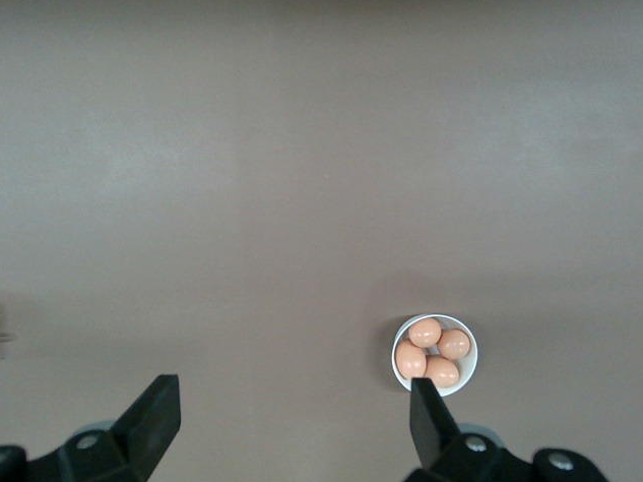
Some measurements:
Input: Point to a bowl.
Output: 436,354
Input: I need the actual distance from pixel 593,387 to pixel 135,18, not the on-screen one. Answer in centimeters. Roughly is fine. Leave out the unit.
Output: 85
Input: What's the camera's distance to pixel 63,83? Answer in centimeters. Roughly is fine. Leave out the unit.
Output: 54
